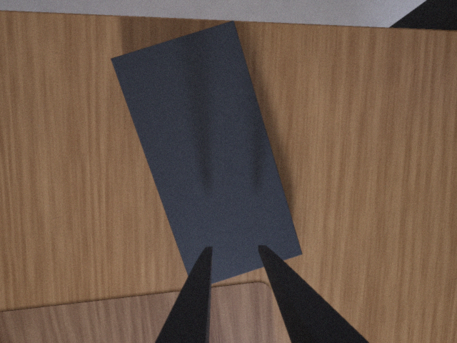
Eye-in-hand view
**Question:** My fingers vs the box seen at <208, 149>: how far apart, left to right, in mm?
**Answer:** 16 millimetres left

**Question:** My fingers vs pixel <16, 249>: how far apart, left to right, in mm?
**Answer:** 162 millimetres left

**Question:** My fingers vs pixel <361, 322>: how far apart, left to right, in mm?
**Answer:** 109 millimetres right

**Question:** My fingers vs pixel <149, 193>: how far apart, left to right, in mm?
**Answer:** 62 millimetres left

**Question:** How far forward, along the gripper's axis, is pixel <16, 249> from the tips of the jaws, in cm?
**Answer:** 3.9 centimetres

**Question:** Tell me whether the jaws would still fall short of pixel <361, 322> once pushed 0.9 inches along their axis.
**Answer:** Yes

